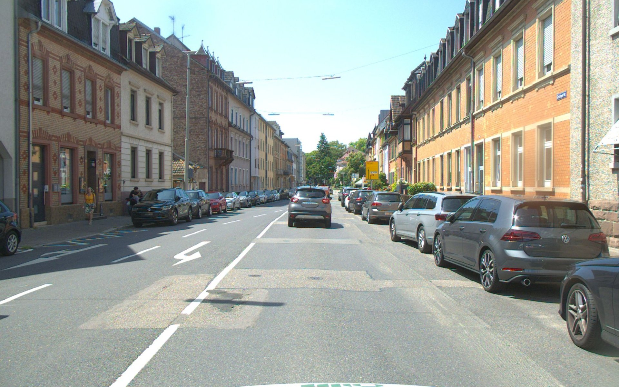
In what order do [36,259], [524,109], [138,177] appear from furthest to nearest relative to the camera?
1. [138,177]
2. [524,109]
3. [36,259]

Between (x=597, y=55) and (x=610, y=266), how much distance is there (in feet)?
32.9

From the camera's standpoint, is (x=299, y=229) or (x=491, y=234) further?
(x=299, y=229)

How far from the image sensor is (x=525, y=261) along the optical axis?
7.35m

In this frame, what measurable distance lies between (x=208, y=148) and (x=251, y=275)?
40.7 meters

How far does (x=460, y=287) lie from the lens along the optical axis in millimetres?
8053

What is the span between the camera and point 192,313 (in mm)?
6248

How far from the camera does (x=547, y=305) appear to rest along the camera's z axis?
22.6ft

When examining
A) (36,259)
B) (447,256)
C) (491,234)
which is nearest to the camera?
(491,234)

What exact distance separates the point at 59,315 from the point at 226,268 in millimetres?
3640

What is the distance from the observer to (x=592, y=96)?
13.3 meters

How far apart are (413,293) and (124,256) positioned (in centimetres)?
735

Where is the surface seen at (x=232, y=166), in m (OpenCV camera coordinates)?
(-9.35, -2.55, 59.52)

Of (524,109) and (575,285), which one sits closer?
(575,285)

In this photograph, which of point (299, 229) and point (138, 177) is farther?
point (138, 177)

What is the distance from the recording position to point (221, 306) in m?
6.63

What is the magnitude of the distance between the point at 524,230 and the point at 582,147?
25.2 ft

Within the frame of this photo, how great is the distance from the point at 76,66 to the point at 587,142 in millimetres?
21338

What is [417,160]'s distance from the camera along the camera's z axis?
144 ft

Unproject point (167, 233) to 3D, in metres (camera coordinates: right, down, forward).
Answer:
(-5.31, 1.47, 18.81)

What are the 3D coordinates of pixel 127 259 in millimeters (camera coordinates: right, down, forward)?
(-4121, 1454, 11495)

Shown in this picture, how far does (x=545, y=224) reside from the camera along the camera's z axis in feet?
24.3

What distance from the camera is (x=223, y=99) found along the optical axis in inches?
2156
